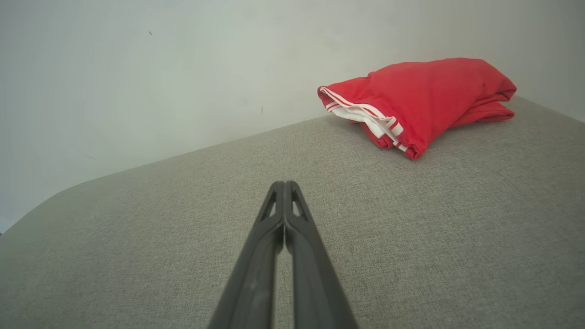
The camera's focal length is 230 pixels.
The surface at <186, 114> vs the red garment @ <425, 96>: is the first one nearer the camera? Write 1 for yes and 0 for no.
0
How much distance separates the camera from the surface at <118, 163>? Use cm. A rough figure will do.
66 cm
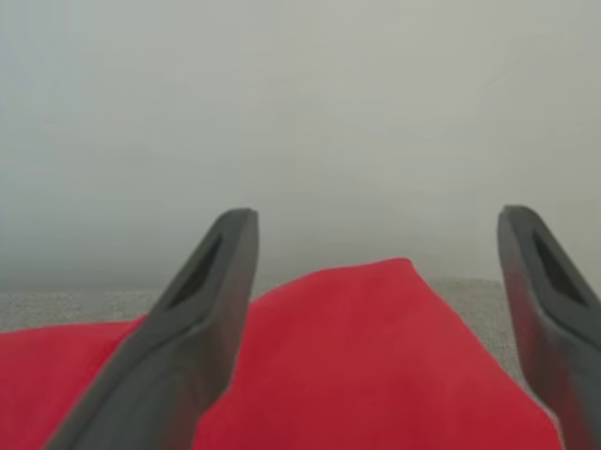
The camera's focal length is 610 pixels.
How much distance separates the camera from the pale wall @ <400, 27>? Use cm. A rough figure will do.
38 cm
